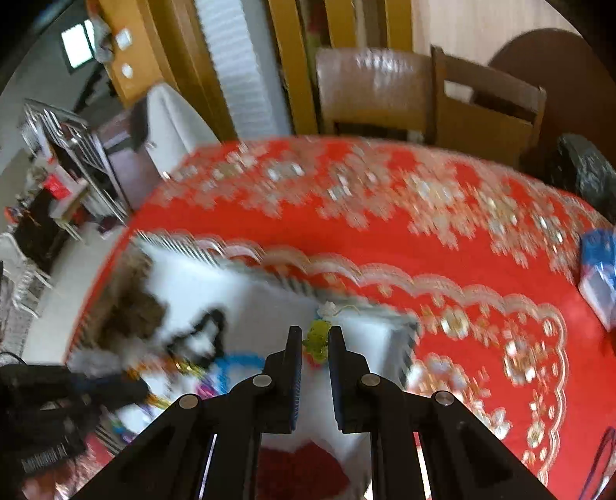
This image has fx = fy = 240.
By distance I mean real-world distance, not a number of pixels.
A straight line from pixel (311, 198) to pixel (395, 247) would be 11.8 centimeters long.
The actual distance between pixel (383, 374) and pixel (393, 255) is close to 11.5 centimeters.
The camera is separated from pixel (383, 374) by 15.7 centimeters.
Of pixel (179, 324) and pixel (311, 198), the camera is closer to pixel (179, 324).
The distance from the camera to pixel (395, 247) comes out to 23.0 centimeters.
